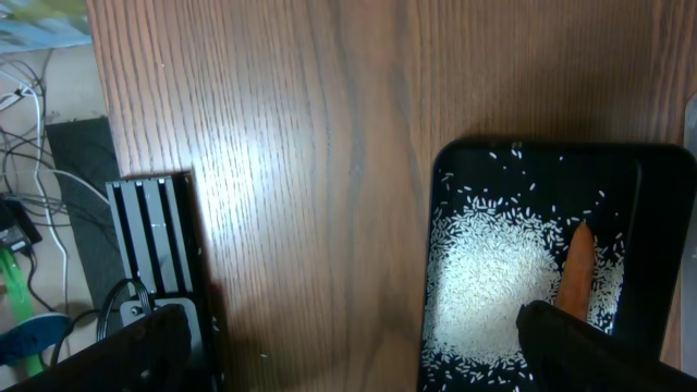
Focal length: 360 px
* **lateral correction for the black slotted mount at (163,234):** left
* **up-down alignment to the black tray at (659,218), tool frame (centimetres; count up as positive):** -6.3
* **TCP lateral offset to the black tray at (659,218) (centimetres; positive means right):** +24.2
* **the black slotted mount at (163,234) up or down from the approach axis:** down
